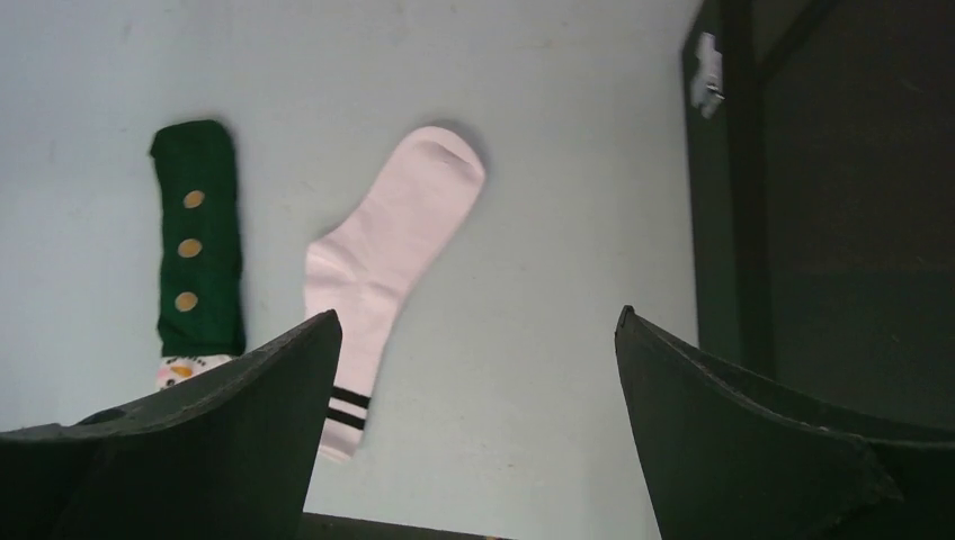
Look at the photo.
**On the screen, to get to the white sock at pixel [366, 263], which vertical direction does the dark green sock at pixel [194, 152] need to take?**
down

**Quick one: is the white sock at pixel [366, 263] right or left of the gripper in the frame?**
left

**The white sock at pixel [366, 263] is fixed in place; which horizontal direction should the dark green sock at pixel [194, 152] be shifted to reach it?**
right

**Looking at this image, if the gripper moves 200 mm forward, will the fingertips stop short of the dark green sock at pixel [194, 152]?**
yep

